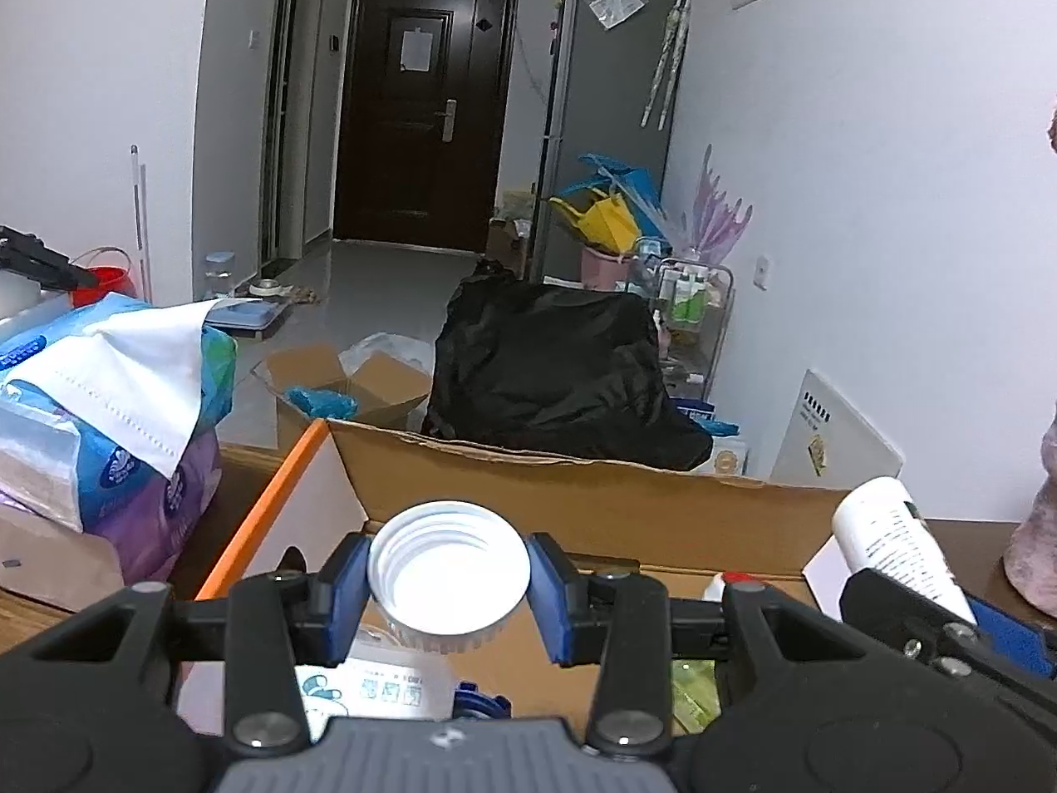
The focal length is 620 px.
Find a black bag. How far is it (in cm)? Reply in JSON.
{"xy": [562, 373], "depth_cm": 134.9}
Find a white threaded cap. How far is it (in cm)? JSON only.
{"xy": [448, 578], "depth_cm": 13.7}
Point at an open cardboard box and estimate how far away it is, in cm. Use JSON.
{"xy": [587, 499], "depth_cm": 33.4}
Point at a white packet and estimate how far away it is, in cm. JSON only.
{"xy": [371, 690], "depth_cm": 18.2}
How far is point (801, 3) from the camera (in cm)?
123.9
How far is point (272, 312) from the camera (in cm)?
264.4
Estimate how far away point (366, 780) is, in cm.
5.1
